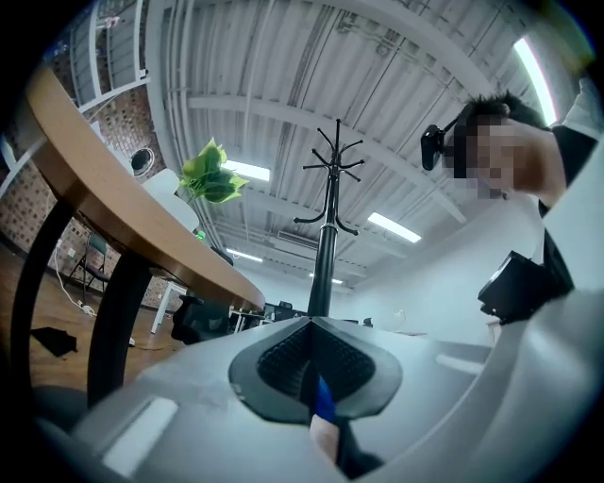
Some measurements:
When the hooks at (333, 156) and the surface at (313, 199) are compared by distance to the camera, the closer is the hooks at (333, 156).
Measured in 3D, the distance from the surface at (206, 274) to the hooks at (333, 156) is 0.77 metres.
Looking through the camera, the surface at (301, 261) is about 5.16 metres away.
